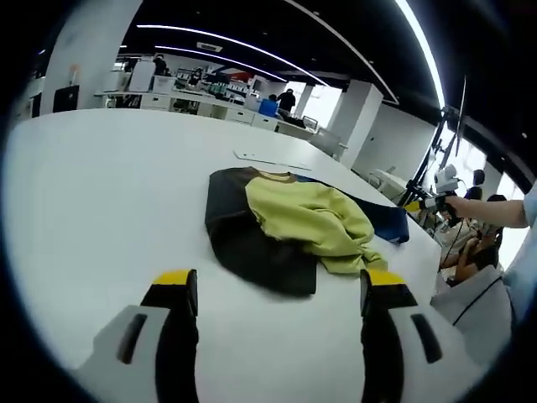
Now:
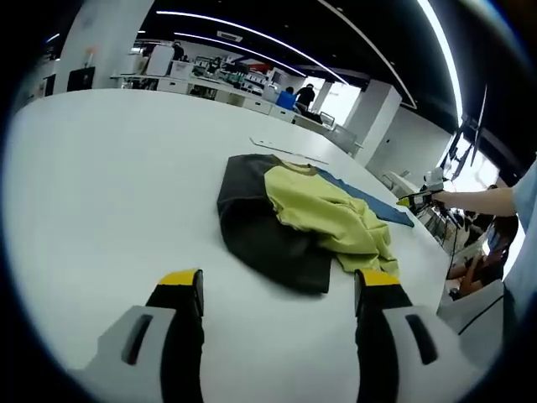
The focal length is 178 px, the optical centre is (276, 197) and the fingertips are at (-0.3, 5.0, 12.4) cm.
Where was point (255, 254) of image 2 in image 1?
[245, 265]
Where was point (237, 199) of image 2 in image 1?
[224, 217]
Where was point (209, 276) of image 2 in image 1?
[203, 286]
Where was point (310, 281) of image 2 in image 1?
[297, 284]
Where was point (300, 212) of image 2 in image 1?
[282, 222]
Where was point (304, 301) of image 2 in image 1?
[293, 303]
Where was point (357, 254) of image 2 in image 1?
[340, 256]
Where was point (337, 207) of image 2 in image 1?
[317, 213]
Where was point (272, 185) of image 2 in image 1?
[253, 197]
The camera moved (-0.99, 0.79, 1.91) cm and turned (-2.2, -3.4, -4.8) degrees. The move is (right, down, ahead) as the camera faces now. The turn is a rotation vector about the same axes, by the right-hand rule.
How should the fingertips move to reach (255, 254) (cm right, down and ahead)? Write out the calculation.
Same point in image 1: (245, 265)
Lens distortion: small
With the camera's turn undone = (245, 265) rotated by (2.2, 3.4, 4.8) degrees = (251, 254)
Shift in x = 251 − 255 = -4 px, too small to triangulate
Depth ≈ 17.4 cm
Right of the camera ≈ -2.2 cm
Down from the camera ≈ 5.9 cm
From the fingertips = (right, down, depth) − fingertips = (-2.2, 5.9, 17.4) − (-0.3, 5.0, 12.4) = (-1.9, 0.9, 5.0) cm
Between the fingers? no
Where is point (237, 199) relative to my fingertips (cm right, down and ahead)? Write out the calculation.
Same point in image 1: (224, 217)
Lens distortion: small
With the camera's turn undone = (224, 217) rotated by (2.2, 3.4, 4.8) degrees = (234, 206)
Shift in y = 206 − 199 = 7 px, too small to triangulate
Depth ≈ 20.9 cm
Right of the camera = (x − centre x) × depth ÷ focal length = (237 − 276) × 20.9 ÷ 178 = -4.6 cm
Down from the camera = (y − centre y) × depth ÷ focal length = (199 − 197) × 20.9 ÷ 178 = 0.2 cm
From the fingertips = (right, down, depth) − fingertips = (-4.6, 0.2, 20.9) − (-0.3, 5.0, 12.4) = (-4.3, -4.8, 8.5) cm
Between the fingers? no
